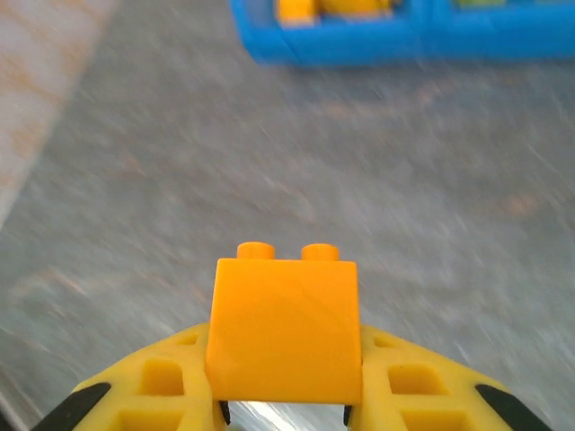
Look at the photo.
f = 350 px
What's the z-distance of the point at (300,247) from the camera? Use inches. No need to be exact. About 12 inches.
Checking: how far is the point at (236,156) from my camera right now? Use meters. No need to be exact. About 0.34 meters.
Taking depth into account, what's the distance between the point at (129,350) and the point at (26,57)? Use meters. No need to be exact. About 0.44 meters.
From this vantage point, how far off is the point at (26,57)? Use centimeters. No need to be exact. About 49 centimeters.
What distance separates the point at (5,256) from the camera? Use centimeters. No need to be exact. About 44 centimeters.
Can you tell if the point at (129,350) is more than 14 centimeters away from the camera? Yes.
